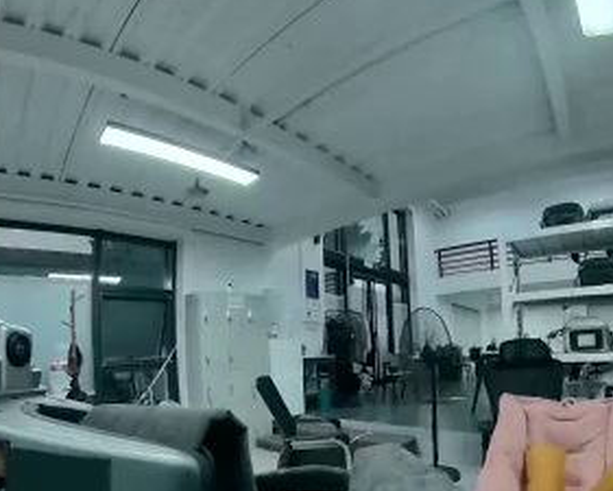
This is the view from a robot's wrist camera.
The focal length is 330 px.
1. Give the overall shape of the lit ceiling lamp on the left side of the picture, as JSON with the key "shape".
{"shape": "long rectangle"}
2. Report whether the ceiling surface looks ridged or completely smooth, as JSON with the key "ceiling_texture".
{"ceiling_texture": "ridged"}
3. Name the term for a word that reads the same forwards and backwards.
Palindrome
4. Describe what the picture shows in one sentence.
A high-ceilinged indoor workspace with pale lockers, chairs, a standing fan, loaded shelves on the right and tall dark-framed windows at the back.
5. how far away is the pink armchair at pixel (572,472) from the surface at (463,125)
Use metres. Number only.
2.65
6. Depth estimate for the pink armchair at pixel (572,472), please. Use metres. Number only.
0.86
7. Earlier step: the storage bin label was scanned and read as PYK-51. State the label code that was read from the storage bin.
PYK-51
